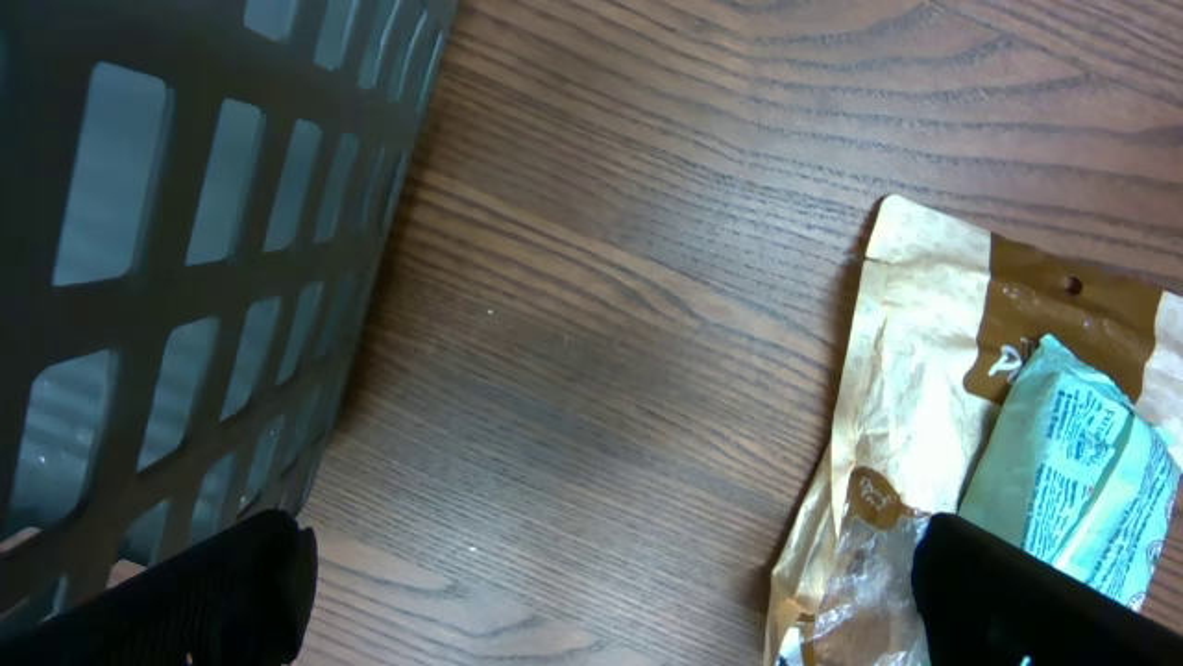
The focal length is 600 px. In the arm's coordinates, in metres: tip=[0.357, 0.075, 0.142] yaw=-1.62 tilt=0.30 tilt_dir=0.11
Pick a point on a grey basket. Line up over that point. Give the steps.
Grey basket: at (211, 119)
Going straight down, the gripper lands at: (608, 357)
Offset right in the image ≈ -0.065 m
Offset up in the image ≈ 0.068 m
Image right, in the arm's axes = (cos(yaw), sin(yaw)) = (cos(-1.62), sin(-1.62)) = (-0.049, -0.999)
Image up, in the arm's axes = (-sin(yaw), cos(yaw)) = (0.999, -0.049)
Move = offset right × image right + offset up × image up = -0.065 × (-0.049, -0.999) + 0.068 × (0.999, -0.049) = (0.071, 0.062) m
New position = tip + move = (0.357, 0.075) + (0.071, 0.062) = (0.428, 0.137) m
Length of the move = √(0.071² + 0.062²) = 0.094 m
Already lined up (within 0.02 m)? 0.094 ≥ 0.02, so no
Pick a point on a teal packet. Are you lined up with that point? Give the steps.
Teal packet: at (1074, 481)
Going straight down, the gripper lands at: (608, 357)
Offset right in the image ≈ 0.154 m
Offset up in the image ≈ -0.027 m
Image right, in the arm's axes = (cos(yaw), sin(yaw)) = (cos(-1.62), sin(-1.62)) = (-0.049, -0.999)
Image up, in the arm's axes = (-sin(yaw), cos(yaw)) = (0.999, -0.049)
Move = offset right × image right + offset up × image up = 0.154 × (-0.049, -0.999) + (-0.027) × (0.999, -0.049) = (-0.035, -0.153) m
New position = tip + move = (0.357, 0.075) + (-0.035, -0.153) = (0.322, -0.078) m
Length of the move = √((-0.035)² + (-0.153)²) = 0.157 m
Lined up (within 0.02 m)? 0.157 ≥ 0.02, so no
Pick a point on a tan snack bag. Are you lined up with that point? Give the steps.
Tan snack bag: at (967, 295)
Going straight down, the gripper lands at: (608, 357)
Offset right in the image ≈ 0.130 m
Offset up in the image ≈ 0.030 m
Image right, in the arm's axes = (cos(yaw), sin(yaw)) = (cos(-1.62), sin(-1.62)) = (-0.049, -0.999)
Image up, in the arm's axes = (-sin(yaw), cos(yaw)) = (0.999, -0.049)
Move = offset right × image right + offset up × image up = 0.130 × (-0.049, -0.999) + 0.030 × (0.999, -0.049) = (0.024, -0.131) m
New position = tip + move = (0.357, 0.075) + (0.024, -0.131) = (0.381, -0.056) m
Length of the move = √(0.024² + (-0.131)²) = 0.133 m
Lined up (within 0.02 m)? 0.133 ≥ 0.02, so no
